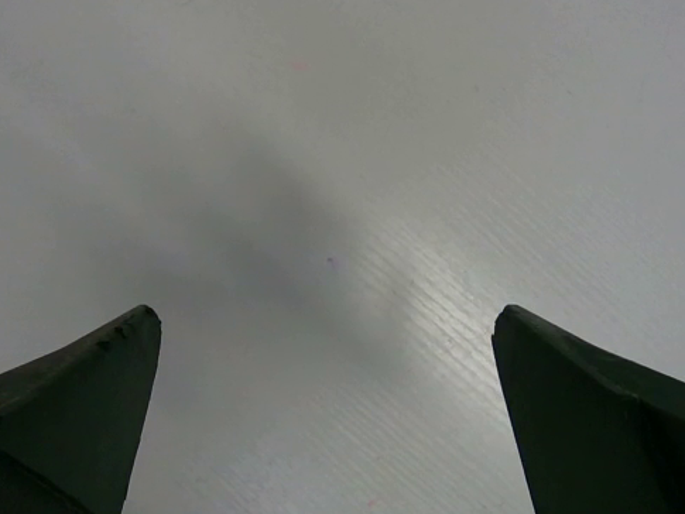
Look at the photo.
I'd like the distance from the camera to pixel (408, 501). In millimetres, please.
I'd estimate 299 millimetres.
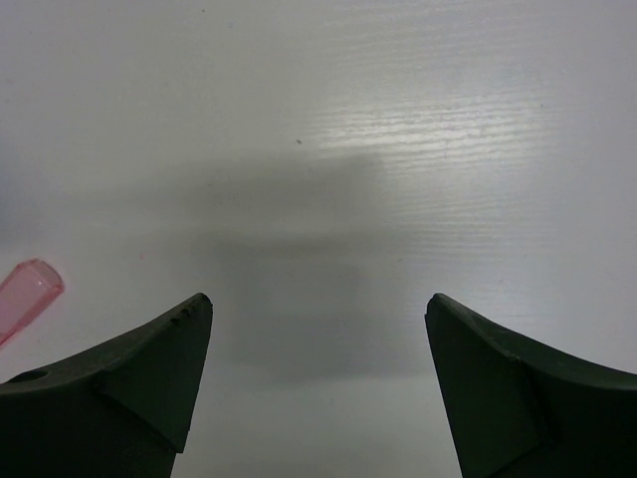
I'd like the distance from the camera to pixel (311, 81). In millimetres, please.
I'd estimate 203 millimetres.
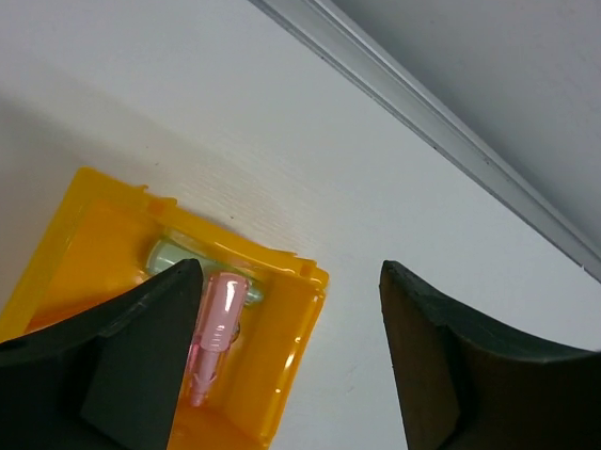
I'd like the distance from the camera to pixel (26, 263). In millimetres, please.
I'd estimate 230 millimetres.
